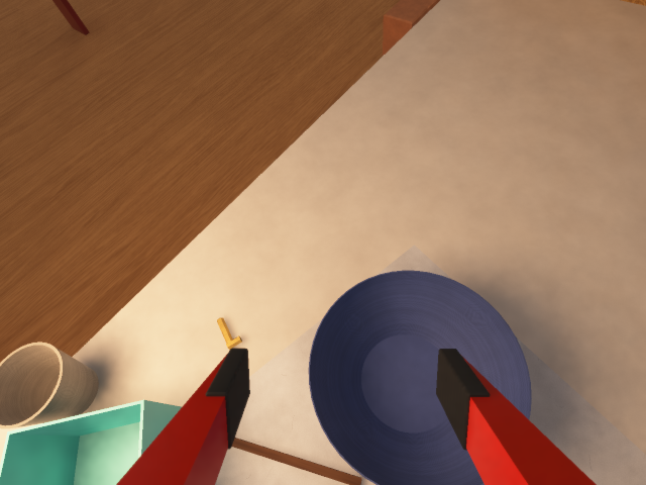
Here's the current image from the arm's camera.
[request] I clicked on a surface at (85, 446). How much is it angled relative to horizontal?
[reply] Approx. 0°
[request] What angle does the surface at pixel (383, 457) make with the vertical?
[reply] Approx. 34°
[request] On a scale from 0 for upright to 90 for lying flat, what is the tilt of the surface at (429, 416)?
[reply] Approx. 90°
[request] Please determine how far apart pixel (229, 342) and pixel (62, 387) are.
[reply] Approx. 6.8 inches
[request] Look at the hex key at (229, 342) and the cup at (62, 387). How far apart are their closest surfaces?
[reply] Approx. 6.1 inches
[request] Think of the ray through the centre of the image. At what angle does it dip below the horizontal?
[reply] Approx. 60°
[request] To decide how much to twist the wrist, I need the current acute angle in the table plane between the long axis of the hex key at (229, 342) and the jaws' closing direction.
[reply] Approx. 59°
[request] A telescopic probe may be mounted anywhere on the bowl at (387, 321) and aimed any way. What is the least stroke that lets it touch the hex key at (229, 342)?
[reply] Approx. 4.7 inches
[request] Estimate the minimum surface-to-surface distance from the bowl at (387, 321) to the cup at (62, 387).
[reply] Approx. 10.2 inches
